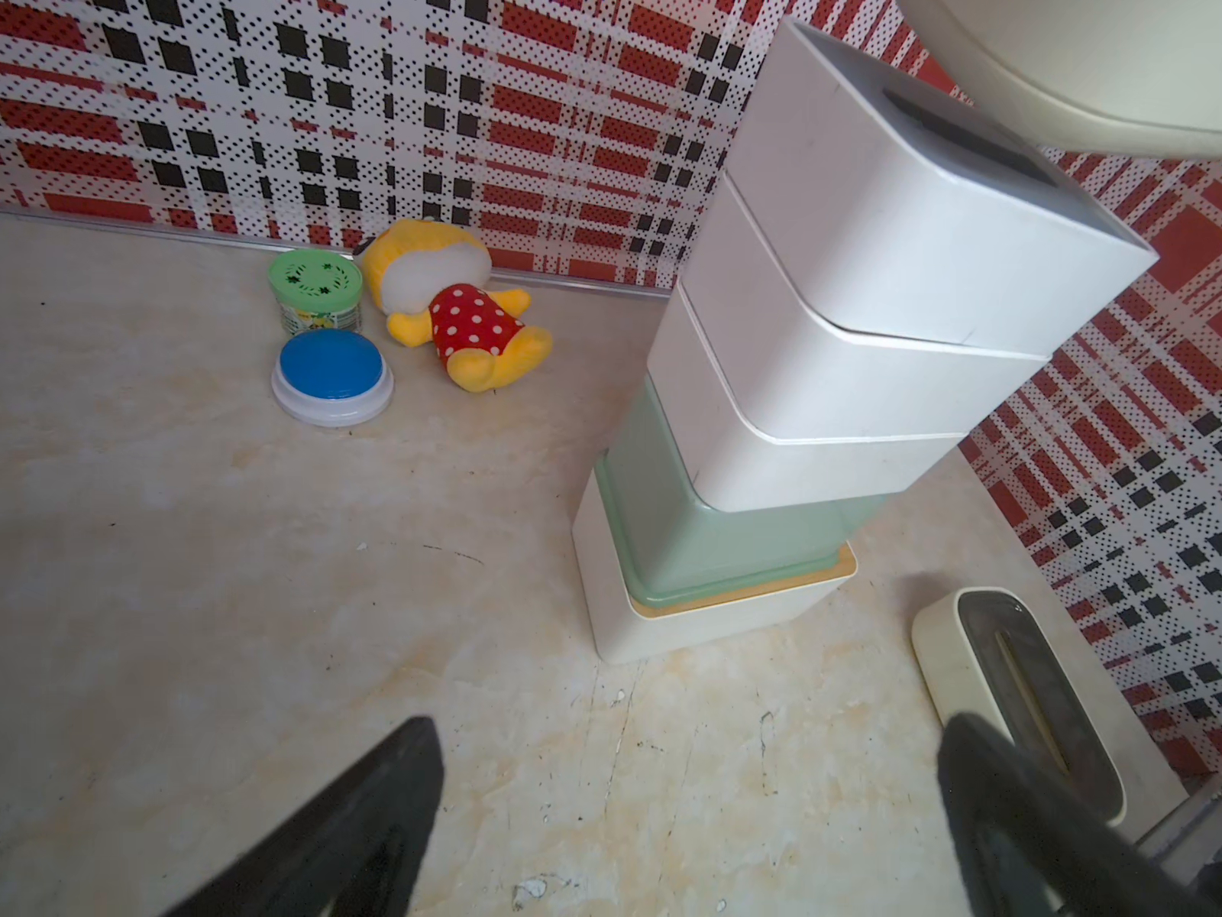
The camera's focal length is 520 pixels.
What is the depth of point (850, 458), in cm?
28.4
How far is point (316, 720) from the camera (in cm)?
32.3
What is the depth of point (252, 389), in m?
0.429
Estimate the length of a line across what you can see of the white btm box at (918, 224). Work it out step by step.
Physical size ~ 19.0 cm
Edges: (739, 131), (1093, 314)
Apparent size = sqrt((1093 - 739)**2 + (314 - 131)**2) = 399 px
